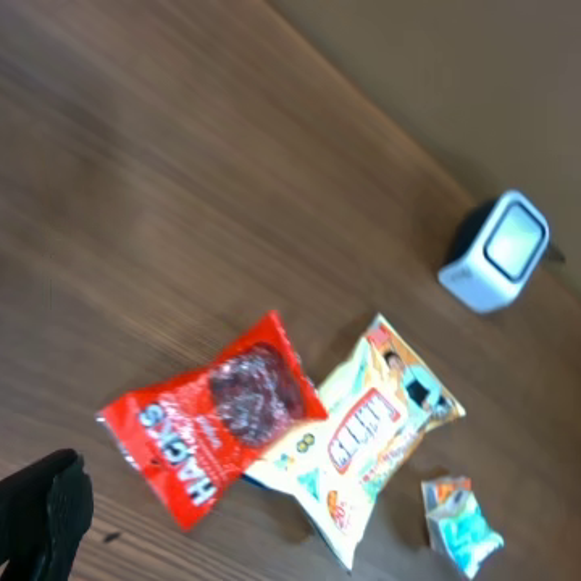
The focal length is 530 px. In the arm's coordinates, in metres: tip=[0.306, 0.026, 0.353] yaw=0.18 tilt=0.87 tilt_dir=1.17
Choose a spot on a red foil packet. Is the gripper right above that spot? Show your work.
Red foil packet: at (196, 425)
Where the gripper would land: (82, 429)
Offset right in the picture ≈ 0.078 m
Offset up in the picture ≈ 0.004 m
Picture right, in the arm's axes = (cos(yaw), sin(yaw)) = (cos(0.18), sin(0.18)) = (0.984, 0.179)
Picture up, in the arm's axes = (-sin(yaw), cos(yaw)) = (-0.179, 0.984)
Move = offset right · picture right + offset up · picture up = 0.078 · (0.984, 0.179) + 0.004 · (-0.179, 0.984) = (0.076, 0.018) m
Target = tip + move = (0.306, 0.026) + (0.076, 0.018) = (0.382, 0.044) m
Length of the move = √(0.076² + 0.018²) = 0.078 m
Lined up (within 0.02 m)? 0.078 ≥ 0.02, so no
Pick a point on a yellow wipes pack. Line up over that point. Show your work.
Yellow wipes pack: at (331, 462)
Where the gripper would land: (82, 429)
Offset right in the picture ≈ 0.207 m
Offset up in the picture ≈ -0.029 m
Picture right, in the arm's axes = (cos(yaw), sin(yaw)) = (cos(0.18), sin(0.18)) = (0.984, 0.179)
Picture up, in the arm's axes = (-sin(yaw), cos(yaw)) = (-0.179, 0.984)
Move = offset right · picture right + offset up · picture up = 0.207 · (0.984, 0.179) + (-0.029) · (-0.179, 0.984) = (0.209, 0.009) m
Target = tip + move = (0.306, 0.026) + (0.209, 0.009) = (0.515, 0.035) m
Length of the move = √(0.209² + 0.009²) = 0.209 m
Lined up to begin with (within 0.02 m)? 0.209 ≥ 0.02, so no
